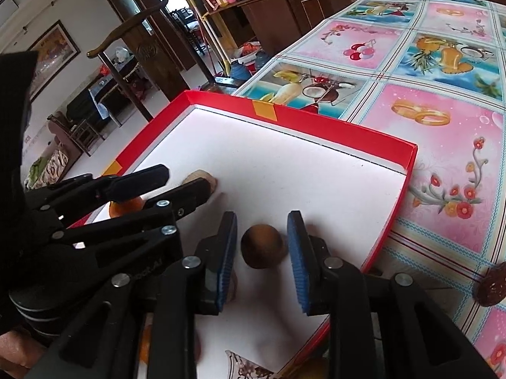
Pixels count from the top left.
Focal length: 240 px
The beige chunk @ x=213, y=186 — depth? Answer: 178 mm from the camera.
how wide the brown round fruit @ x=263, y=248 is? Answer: About 23 mm, judging by the image.
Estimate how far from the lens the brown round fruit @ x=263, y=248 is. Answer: It's roughly 114 mm from the lens.
